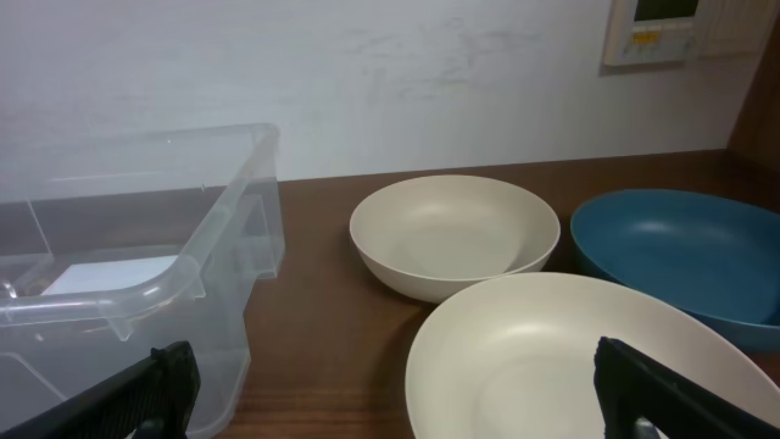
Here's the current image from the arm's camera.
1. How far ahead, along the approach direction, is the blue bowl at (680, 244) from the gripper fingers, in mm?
Depth-wise, along the approach, the blue bowl at (680, 244) lies in front of the fingers by 286 mm.
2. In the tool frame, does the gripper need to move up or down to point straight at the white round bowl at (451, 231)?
For pointing at the white round bowl at (451, 231), the required vertical shift in the tool frame is down.
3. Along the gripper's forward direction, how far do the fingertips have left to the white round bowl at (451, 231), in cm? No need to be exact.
The axial distance from the jaws to the white round bowl at (451, 231) is 34 cm.
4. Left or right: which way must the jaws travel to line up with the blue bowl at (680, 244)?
From the hand's current position, the blue bowl at (680, 244) is to the right.
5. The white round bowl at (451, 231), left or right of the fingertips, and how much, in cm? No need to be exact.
The lateral shift required before the jaws line up with the white round bowl at (451, 231) is 7 cm to the right.
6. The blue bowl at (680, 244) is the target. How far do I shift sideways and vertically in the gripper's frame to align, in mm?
In the gripper frame, pointing the fingers straight at the blue bowl at (680, 244) calls for a shift of 301 mm to the right and 121 mm down.
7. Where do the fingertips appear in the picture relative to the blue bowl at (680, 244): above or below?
The fingertips appear below the blue bowl at (680, 244) in the picture.
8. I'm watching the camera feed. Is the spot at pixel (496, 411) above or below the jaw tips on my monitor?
The spot at pixel (496, 411) appears below the jaw tips in the picture.
